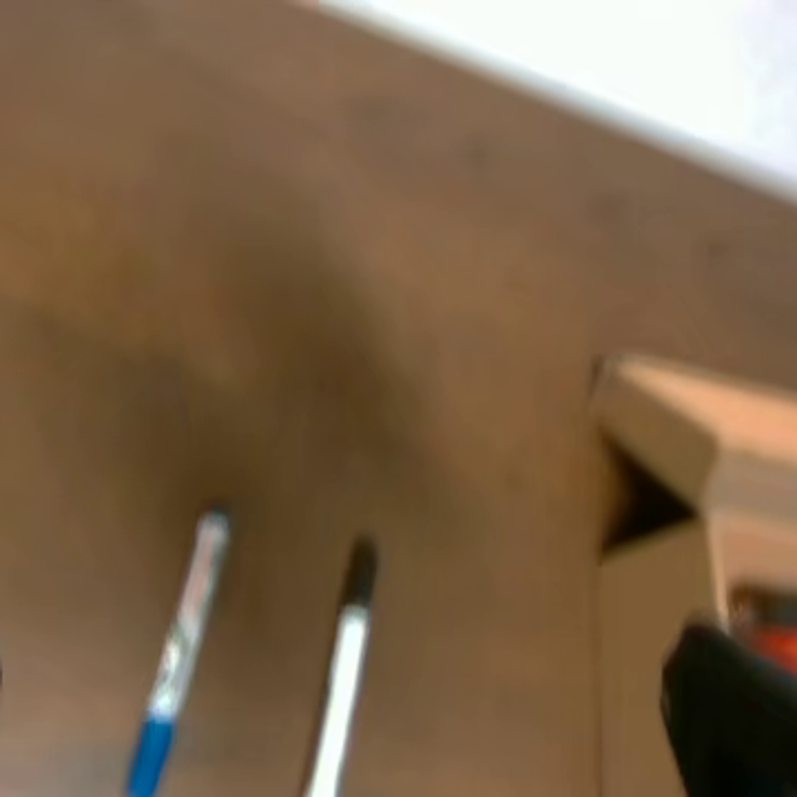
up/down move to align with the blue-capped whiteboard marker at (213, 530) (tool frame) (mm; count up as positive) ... -153
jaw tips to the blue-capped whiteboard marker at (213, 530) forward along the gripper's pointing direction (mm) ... 235
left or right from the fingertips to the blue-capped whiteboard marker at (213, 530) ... left
